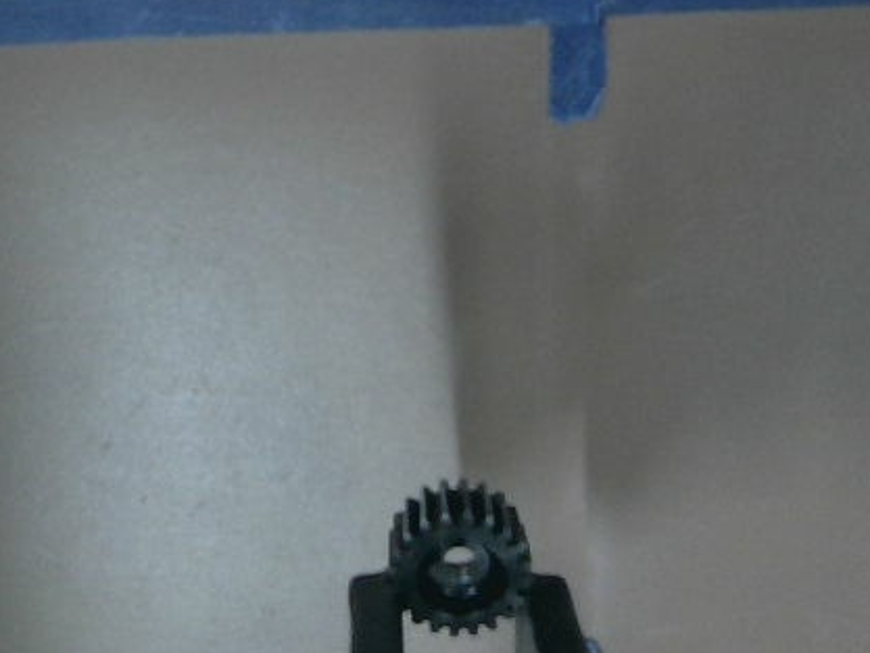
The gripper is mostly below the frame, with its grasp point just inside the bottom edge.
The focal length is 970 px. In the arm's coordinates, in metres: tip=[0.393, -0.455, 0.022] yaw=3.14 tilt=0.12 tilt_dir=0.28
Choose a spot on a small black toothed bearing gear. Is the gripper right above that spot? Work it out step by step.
Small black toothed bearing gear: at (457, 570)
Going straight down, the gripper lands at: (457, 637)
Offset right in the image: about 0.000 m
Offset up in the image: about 0.012 m
Image right, in the arm's axes = (cos(yaw), sin(yaw)) = (cos(3.14), sin(3.14)) = (-1.000, 0.002)
Image up, in the arm's axes = (-sin(yaw), cos(yaw)) = (-0.002, -1.000)
Move = offset right * image right + offset up * image up = 0.000 * (-1.000, 0.002) + 0.012 * (-0.002, -1.000) = (0.000, -0.012) m
Target = tip + move = (0.393, -0.455) + (0.000, -0.012) = (0.393, -0.467) m
Distance to move = sqrt(0.000^2 + (-0.012)^2) = 0.012 m
Lined up (within 0.02 m)? 0.012 < 0.02, so yes
